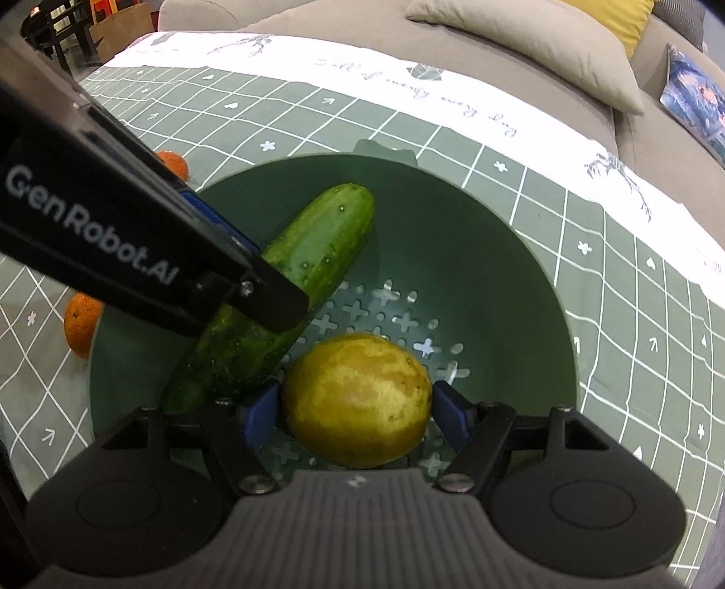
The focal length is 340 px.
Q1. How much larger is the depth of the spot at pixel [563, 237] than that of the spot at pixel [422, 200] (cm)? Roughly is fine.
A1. around 9 cm

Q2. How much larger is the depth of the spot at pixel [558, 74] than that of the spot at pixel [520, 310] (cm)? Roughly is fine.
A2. around 25 cm

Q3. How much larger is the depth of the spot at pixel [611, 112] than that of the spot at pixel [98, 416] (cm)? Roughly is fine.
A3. around 31 cm

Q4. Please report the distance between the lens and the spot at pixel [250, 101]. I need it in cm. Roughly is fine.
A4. around 31 cm

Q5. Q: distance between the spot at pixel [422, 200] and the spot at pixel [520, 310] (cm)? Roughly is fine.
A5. around 7 cm

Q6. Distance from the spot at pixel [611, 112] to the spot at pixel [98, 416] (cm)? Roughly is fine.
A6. around 75 cm

